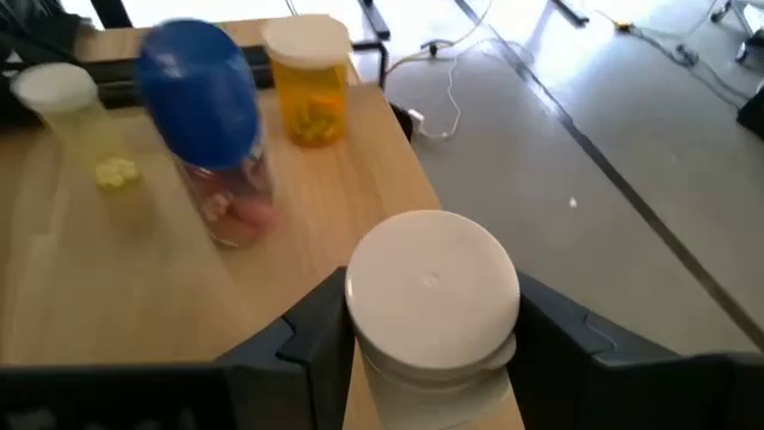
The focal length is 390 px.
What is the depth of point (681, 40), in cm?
249.5
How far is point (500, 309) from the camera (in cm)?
8.0
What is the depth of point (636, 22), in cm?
258.5
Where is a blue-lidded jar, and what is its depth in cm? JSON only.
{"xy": [204, 131], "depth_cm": 13.8}
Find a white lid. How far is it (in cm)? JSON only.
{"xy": [432, 293], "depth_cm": 8.1}
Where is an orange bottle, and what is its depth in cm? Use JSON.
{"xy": [312, 78], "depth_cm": 20.5}
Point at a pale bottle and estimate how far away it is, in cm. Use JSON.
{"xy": [66, 108], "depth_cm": 16.7}
